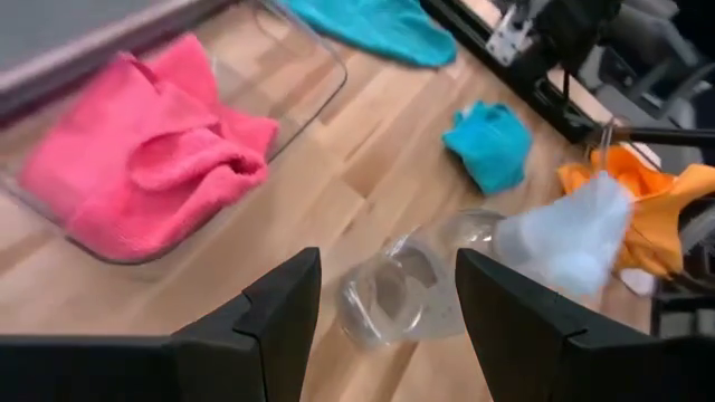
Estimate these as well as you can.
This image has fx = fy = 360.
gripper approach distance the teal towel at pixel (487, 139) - 38.1 cm
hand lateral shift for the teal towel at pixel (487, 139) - Right by 15.7 cm
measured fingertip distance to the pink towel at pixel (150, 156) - 23.4 cm
